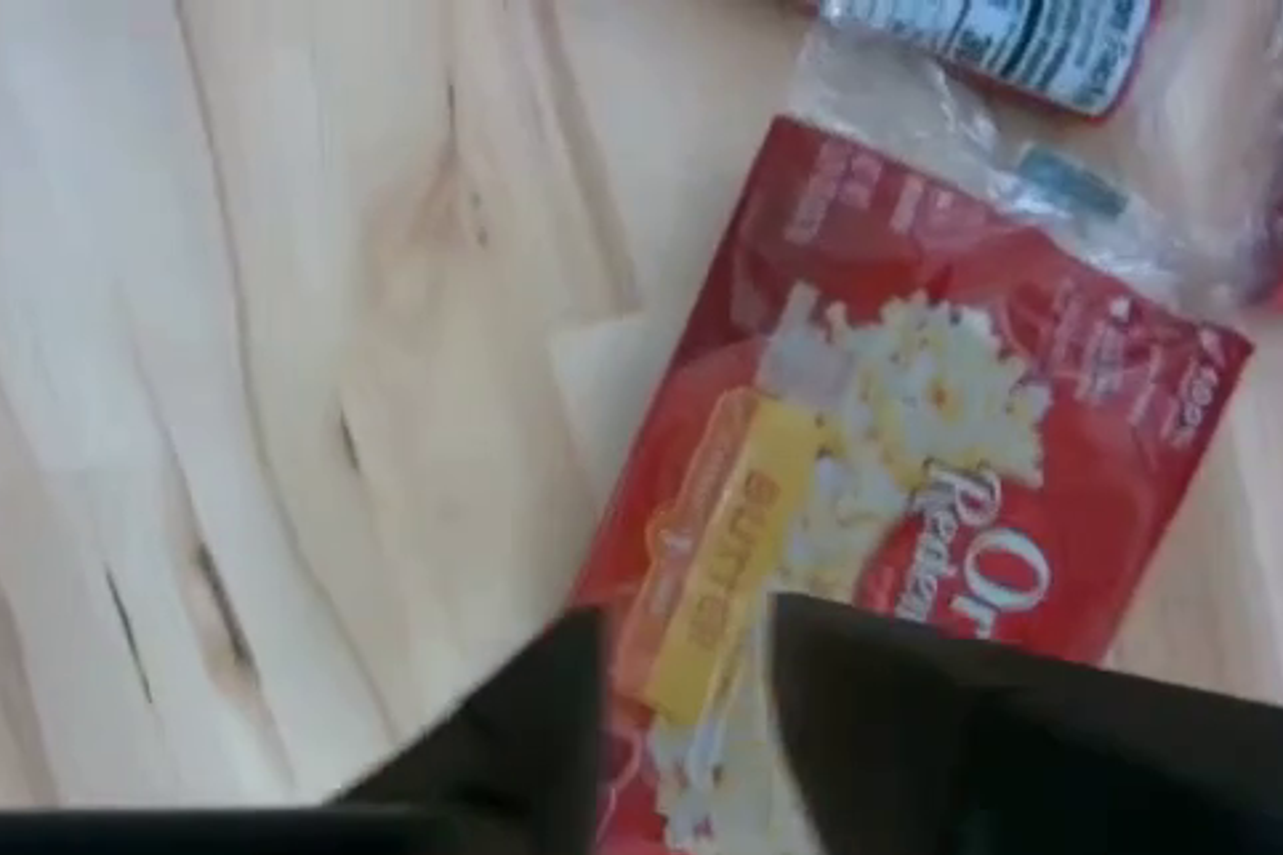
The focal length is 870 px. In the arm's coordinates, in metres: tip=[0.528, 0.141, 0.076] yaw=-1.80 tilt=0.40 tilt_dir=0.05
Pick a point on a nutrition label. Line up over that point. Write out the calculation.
Nutrition label: at (1055, 49)
Going straight down, the gripper lands at: (696, 580)
Offset right in the image ~ 0.079 m
Offset up in the image ~ 0.115 m
Image right, in the arm's axes = (cos(yaw), sin(yaw)) = (cos(-1.80), sin(-1.80)) = (-0.227, -0.974)
Image up, in the arm's axes = (-sin(yaw), cos(yaw)) = (0.974, -0.227)
Move = offset right * image right + offset up * image up = 0.079 * (-0.227, -0.974) + 0.115 * (0.974, -0.227) = (0.094, -0.103) m
New position = tip + move = (0.528, 0.141) + (0.094, -0.103) = (0.622, 0.038) m
Length of the move = sqrt(0.094**2 + (-0.103)**2) = 0.139 m
Lined up before moving (within 0.02 m)? 0.139 >= 0.02, so no
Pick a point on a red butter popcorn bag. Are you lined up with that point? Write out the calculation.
Red butter popcorn bag: at (943, 400)
Going straight down, the gripper lands at: (696, 580)
Offset right in the image ~ 0.050 m
Offset up in the image ~ 0.037 m
Image right, in the arm's axes = (cos(yaw), sin(yaw)) = (cos(-1.80), sin(-1.80)) = (-0.227, -0.974)
Image up, in the arm's axes = (-sin(yaw), cos(yaw)) = (0.974, -0.227)
Move = offset right * image right + offset up * image up = 0.050 * (-0.227, -0.974) + 0.037 * (0.974, -0.227) = (0.025, -0.057) m
New position = tip + move = (0.528, 0.141) + (0.025, -0.057) = (0.553, 0.084) m
Length of the move = sqrt(0.025**2 + (-0.057)**2) = 0.062 m
Lined up (within 0.02 m)? 0.062 >= 0.02, so no
